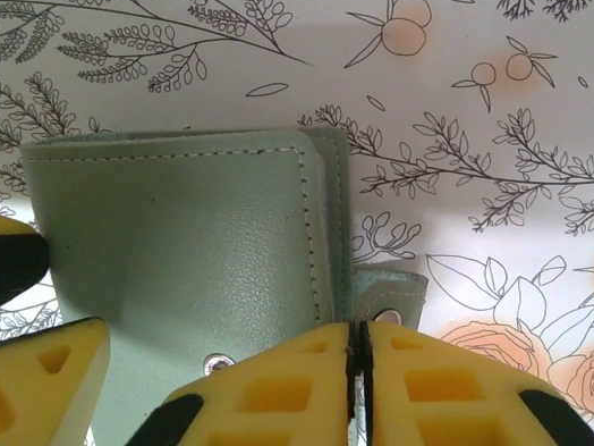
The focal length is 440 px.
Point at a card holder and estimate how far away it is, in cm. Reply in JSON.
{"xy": [203, 241], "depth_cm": 9.0}
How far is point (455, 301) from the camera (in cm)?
13.0
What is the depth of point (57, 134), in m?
0.119
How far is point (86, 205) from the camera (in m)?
0.096
